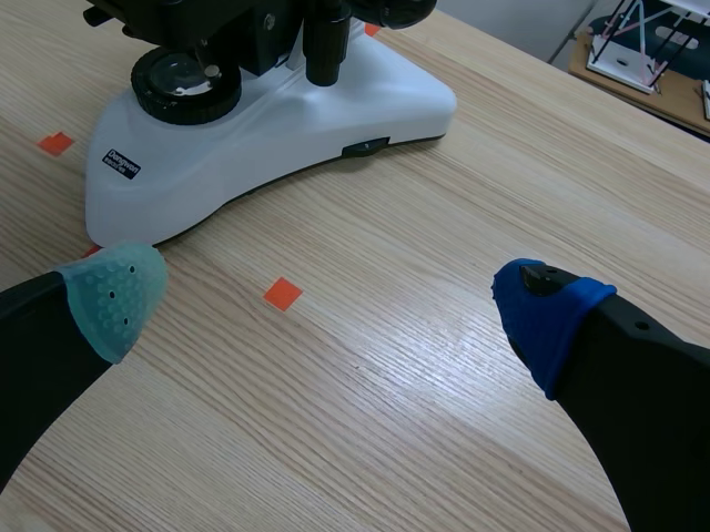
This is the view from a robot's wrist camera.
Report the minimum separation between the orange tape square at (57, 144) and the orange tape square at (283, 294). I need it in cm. 19.6
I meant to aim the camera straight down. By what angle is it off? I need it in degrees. 29
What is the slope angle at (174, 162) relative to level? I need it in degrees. 24
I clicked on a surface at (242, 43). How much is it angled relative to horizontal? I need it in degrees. 79
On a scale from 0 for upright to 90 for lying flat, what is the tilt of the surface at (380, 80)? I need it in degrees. 76
